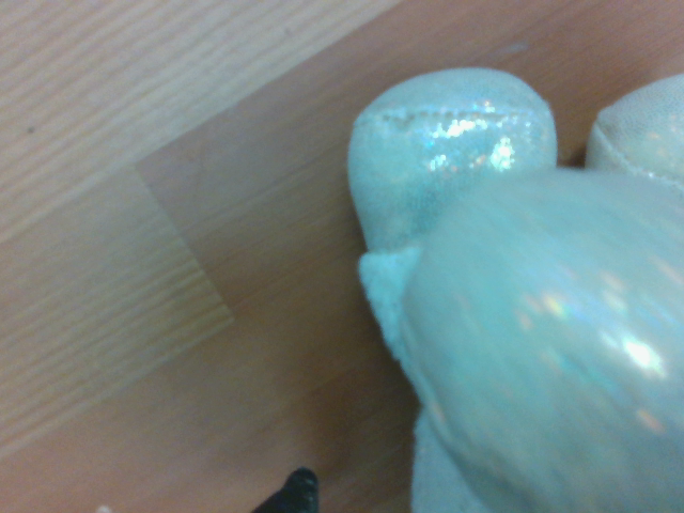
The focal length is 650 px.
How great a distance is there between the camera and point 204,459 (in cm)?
15.5

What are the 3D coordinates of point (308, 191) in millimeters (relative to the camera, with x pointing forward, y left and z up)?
(146, 8, 13)

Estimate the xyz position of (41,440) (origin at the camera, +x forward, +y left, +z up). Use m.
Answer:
(0.151, 0.070, -0.044)

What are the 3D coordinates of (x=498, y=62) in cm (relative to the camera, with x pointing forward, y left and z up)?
(14.4, -3.4, 4.1)

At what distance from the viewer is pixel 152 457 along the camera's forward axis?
0.506 feet

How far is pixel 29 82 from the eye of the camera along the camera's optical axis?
5.49 inches

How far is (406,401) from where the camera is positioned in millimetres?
156

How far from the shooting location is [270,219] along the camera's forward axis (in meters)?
0.147

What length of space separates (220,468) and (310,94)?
0.296ft

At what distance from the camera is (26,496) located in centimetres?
15.3

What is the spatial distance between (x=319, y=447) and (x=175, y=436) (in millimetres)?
34

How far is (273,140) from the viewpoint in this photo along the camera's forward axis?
0.144 metres

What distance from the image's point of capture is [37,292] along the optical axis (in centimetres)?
14.5

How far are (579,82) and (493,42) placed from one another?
22 millimetres

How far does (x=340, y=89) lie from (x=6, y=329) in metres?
0.092

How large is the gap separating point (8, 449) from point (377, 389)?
0.284 feet

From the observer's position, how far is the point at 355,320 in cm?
15.2

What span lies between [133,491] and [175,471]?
1.1cm
